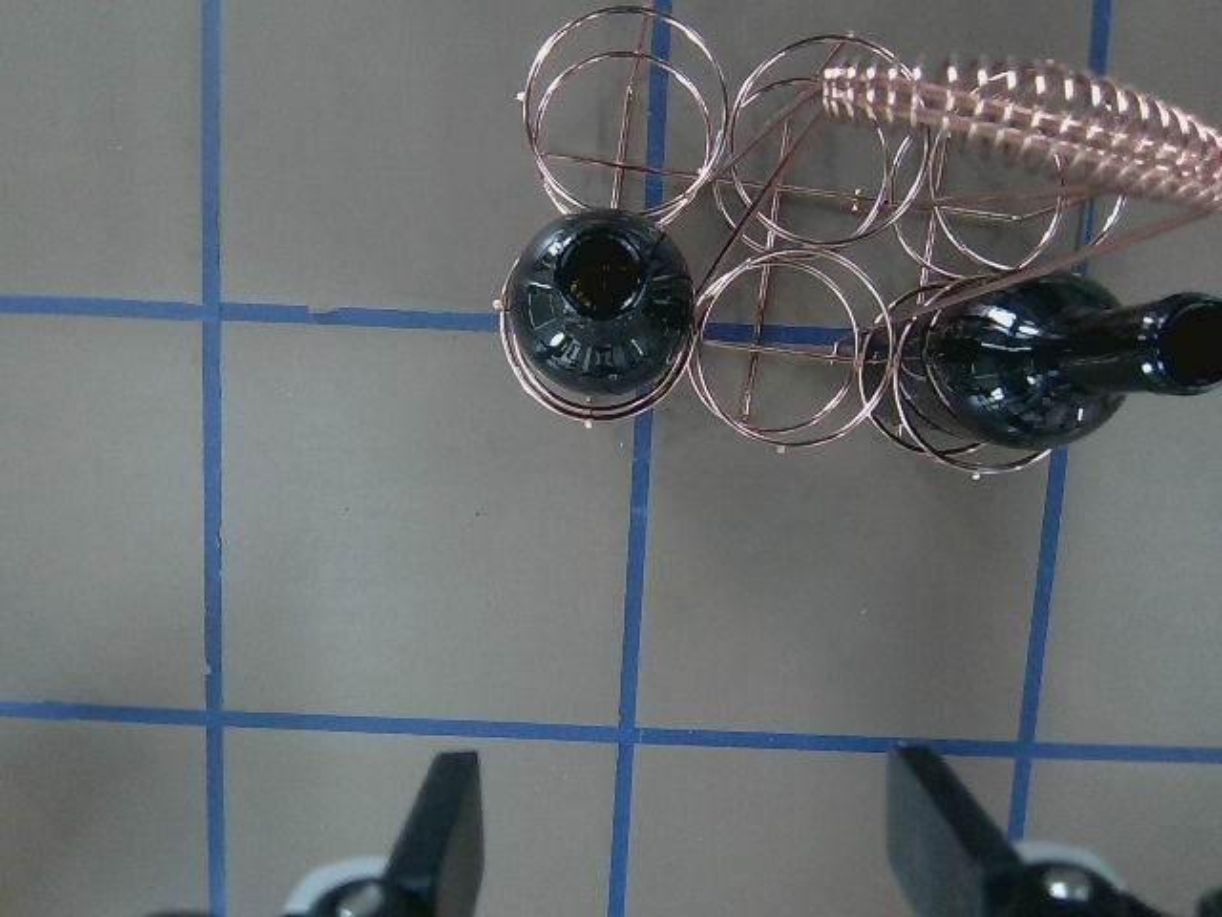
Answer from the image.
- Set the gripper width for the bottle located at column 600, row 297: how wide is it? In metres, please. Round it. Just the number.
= 0.07
